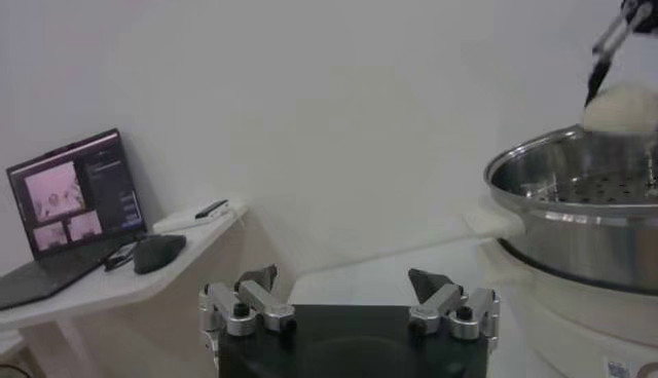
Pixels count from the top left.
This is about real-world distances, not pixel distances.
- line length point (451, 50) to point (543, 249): 44.0 cm.
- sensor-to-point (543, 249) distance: 31.2 cm.
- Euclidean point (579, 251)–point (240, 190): 64.7 cm.
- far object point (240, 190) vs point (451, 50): Point (240, 190).
